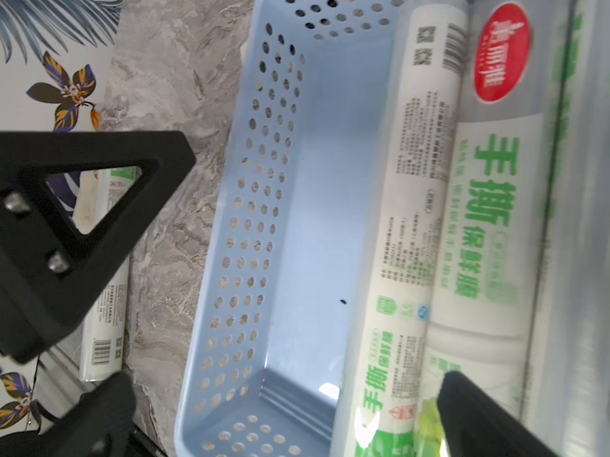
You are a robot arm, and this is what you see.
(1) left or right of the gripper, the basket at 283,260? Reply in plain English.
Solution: Left!
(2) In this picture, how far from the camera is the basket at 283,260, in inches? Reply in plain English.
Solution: It's about 11.8 inches away.
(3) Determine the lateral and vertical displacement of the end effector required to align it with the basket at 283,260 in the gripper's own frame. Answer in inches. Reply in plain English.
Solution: Shift 0.4 inches to the left and 3.3 inches down.
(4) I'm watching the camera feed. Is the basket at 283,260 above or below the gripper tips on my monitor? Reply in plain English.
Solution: In the photo, the basket at 283,260 is above the gripper tips.
